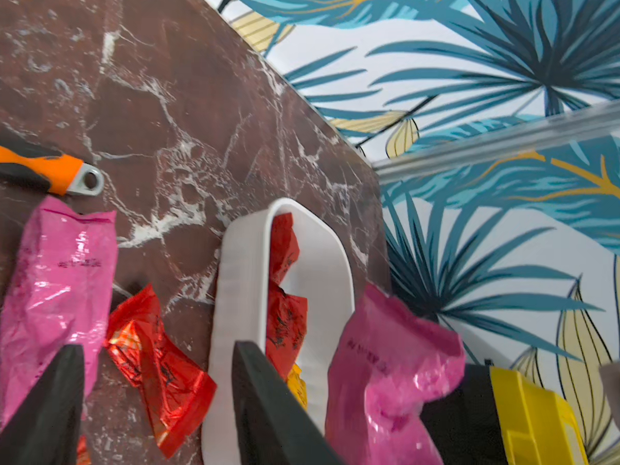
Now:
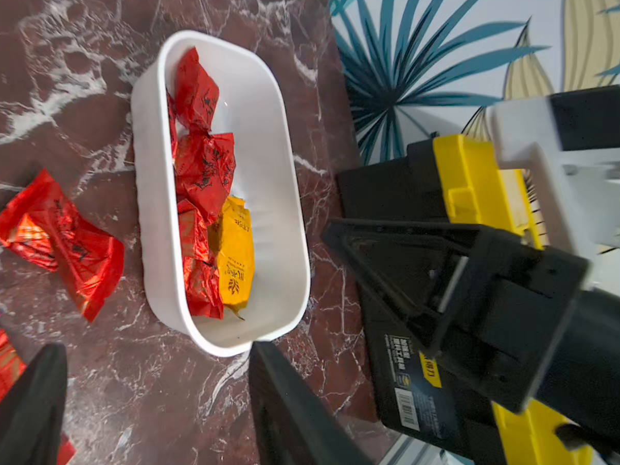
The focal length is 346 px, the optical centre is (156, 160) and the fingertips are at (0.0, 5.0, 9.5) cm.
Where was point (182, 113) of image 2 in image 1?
[272, 268]
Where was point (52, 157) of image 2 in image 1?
[155, 271]
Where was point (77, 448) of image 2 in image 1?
out of view
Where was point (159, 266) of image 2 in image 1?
[231, 418]
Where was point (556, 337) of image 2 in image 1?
out of view
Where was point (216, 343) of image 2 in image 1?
out of view
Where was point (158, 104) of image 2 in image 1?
[261, 256]
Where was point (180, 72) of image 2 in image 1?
[273, 230]
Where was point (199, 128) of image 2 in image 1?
[274, 283]
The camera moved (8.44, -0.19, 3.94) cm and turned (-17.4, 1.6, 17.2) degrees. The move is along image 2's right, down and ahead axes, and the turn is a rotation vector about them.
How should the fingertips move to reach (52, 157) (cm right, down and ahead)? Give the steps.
Same point in image 1: (155, 271)
Lens distortion: small
With the camera's turn undone = (155, 271) rotated by (17.4, -1.6, -17.2) degrees = (162, 161)
Shift in x = 162 - 52 = 110 px
Pixels from centre = 162 - 156 = 6 px
Depth = (focal length * move right - pixels from centre * move ahead) / shift = (346 * 8.44 - 6 * 3.94) / 110 = (2920.24 - 23.64) / 110 = 2896.6 / 110 = 26.3 cm
Right of the camera = (x - centre x) * depth / focal length = (52 - 156) * 26.3 / 346 = -7.9 cm
Down from the camera = (y - centre y) * depth / focal length = (157 - 160) * 26.3 / 346 = -0.2 cm
Offset = (right, down, depth) - fingertips = (-7.9, -0.2, 26.3) - (0.0, 5.0, 9.5) = (-7.9, -5.2, 16.8) cm
If I closed now, would that point be between the fingertips? no
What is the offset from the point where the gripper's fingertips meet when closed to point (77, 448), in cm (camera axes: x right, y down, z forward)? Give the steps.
Same point in image 1: out of view, so can't triangulate
Depth by eye: about 24.1 cm
Right of the camera: about -5.5 cm
Down from the camera: about 18.8 cm
Offset = (right, down, depth) - fingertips = (-5.5, 18.8, 24.1) - (0.0, 5.0, 9.5) = (-5.5, 13.8, 14.6) cm
If I closed now, would that point be between the fingertips? no
